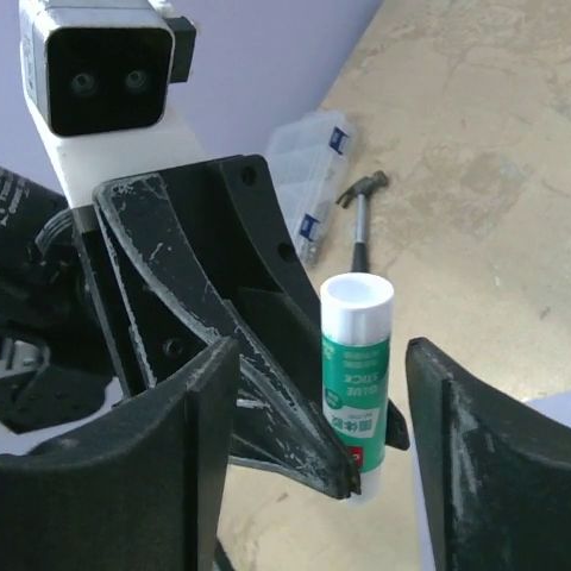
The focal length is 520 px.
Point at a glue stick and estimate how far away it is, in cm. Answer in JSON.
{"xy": [355, 294], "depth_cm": 13.6}
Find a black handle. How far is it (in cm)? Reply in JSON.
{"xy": [358, 255], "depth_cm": 55.9}
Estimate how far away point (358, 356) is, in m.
0.138
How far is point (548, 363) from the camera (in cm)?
38.2
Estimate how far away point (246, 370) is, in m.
0.162
